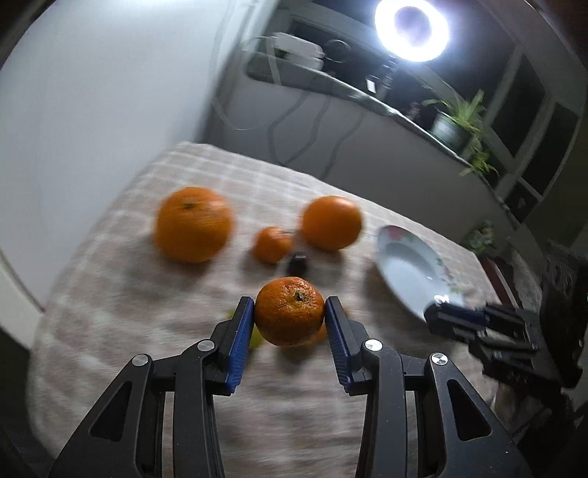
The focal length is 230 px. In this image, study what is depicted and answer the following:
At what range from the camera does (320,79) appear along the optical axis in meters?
0.471

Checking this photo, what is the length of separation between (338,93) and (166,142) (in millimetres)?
446

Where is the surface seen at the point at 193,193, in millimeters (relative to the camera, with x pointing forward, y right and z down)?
(176, -81, -43)

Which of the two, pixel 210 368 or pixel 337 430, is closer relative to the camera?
pixel 210 368

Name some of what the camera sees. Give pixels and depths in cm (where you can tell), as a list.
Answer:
- mandarin (289, 311): 10.3 cm
- plate (404, 272): 29.5 cm
- ring light (411, 27)
- plant (459, 117): 55.1 cm

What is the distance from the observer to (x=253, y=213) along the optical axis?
27.1 cm

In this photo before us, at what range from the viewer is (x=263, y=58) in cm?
42.9

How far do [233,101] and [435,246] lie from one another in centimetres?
62.8

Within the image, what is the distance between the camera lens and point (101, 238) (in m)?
0.166

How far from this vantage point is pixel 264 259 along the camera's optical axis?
0.717 feet

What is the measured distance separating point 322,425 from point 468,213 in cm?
103.3

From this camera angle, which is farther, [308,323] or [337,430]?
[337,430]

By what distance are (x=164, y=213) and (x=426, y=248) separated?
1.201 feet

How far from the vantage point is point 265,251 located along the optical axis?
214 mm

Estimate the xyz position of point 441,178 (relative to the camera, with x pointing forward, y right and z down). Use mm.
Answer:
(661, 552, -242)

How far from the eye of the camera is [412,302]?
254 mm

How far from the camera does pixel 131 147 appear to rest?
0.218 meters

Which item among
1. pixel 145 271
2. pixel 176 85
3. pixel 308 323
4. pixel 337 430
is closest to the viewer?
pixel 308 323
